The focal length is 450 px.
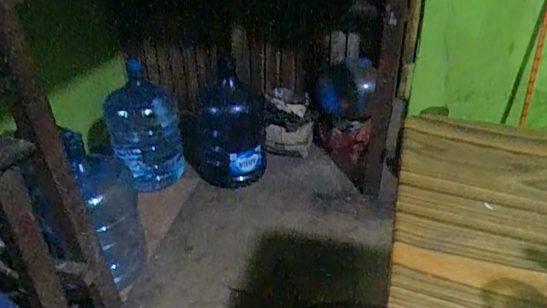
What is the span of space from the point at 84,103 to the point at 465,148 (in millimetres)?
1186

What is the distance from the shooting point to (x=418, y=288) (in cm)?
51.2

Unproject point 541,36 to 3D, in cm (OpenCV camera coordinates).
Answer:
(81.2, -35.6, 136.9)

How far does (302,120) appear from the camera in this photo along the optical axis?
1.758 meters

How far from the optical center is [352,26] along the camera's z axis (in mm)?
1358

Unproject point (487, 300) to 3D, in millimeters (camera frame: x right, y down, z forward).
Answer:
(238, 162, 502)

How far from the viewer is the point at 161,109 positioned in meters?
1.465

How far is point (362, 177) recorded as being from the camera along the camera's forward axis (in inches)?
71.05

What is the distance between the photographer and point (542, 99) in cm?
153.8

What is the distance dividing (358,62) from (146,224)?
2.918 ft

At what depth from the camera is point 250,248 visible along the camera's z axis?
4.949ft

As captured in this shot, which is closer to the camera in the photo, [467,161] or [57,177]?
[467,161]

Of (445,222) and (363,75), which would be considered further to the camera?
(363,75)

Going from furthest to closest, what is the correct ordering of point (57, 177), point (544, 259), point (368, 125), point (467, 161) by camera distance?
point (368, 125)
point (57, 177)
point (467, 161)
point (544, 259)

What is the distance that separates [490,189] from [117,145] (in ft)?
3.926

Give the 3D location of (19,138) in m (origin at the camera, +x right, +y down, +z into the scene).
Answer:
(-0.462, -0.027, 0.824)

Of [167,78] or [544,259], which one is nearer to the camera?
[544,259]

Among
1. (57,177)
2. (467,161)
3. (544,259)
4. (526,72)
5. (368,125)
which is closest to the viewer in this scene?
(544,259)

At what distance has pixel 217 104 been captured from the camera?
150.6cm

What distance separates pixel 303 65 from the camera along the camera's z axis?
64.00 inches

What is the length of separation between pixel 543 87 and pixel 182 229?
1.277 metres

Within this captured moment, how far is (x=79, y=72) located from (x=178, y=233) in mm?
589

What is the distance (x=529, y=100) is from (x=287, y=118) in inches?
33.04
